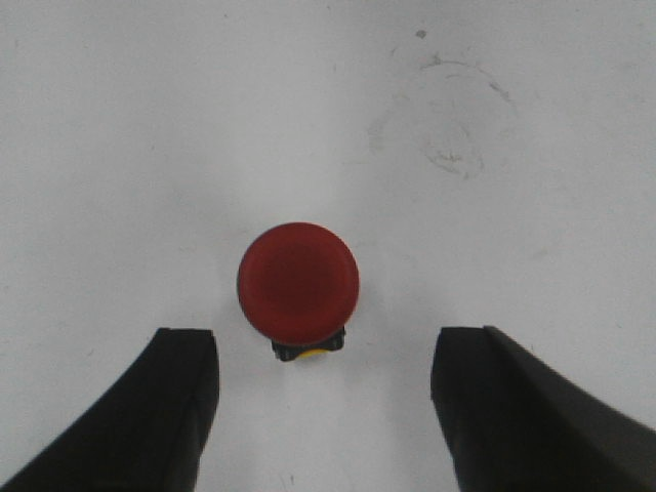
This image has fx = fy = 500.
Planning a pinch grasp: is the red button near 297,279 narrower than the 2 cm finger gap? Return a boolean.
false
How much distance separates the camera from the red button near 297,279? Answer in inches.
6.4 in
